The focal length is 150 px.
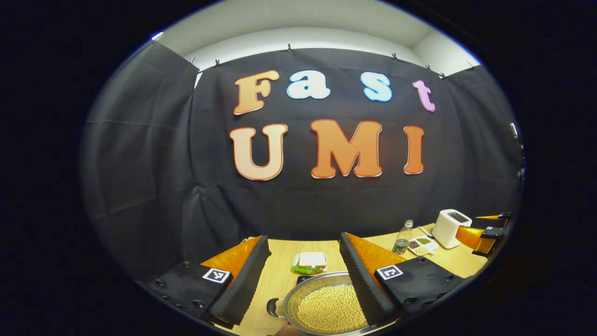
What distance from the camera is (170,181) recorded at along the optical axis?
55.6 centimetres

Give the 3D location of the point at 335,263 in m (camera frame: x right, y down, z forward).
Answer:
(0.170, 0.485, 0.533)

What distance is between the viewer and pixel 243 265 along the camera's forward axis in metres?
0.07

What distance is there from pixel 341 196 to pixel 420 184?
1.549 feet

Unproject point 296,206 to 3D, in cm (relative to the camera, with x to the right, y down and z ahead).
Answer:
(-1.1, 21.0, 71.2)

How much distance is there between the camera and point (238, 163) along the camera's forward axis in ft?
2.31

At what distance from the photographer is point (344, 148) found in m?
0.64

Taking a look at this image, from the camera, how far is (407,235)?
42.7 centimetres

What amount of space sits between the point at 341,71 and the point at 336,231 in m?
0.97

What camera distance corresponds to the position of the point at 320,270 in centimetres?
46.3

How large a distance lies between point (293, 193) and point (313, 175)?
0.460 ft

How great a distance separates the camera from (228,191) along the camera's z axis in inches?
29.16

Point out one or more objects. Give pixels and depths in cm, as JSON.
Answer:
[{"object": "counter", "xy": [280, 275], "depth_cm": 46.7}]

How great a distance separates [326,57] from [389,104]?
45.2 centimetres

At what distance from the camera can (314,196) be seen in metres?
0.69
